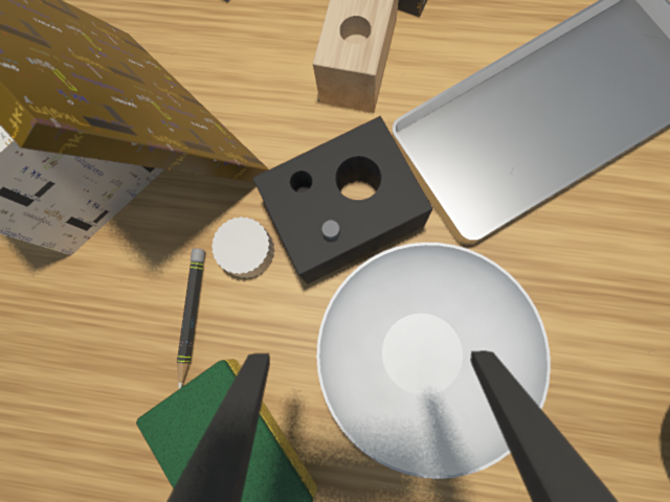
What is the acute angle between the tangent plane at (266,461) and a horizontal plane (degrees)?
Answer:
0
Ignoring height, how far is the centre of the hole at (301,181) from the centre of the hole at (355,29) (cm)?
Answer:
10.0
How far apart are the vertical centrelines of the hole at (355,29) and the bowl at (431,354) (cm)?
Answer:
19.7
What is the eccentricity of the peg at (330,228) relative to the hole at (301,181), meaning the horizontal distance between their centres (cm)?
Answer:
3.6
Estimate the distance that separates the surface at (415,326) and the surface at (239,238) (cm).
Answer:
12.3
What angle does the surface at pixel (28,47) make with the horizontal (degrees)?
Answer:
69
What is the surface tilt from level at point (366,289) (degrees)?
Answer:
53
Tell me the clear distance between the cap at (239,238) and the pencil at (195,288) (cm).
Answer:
1.0
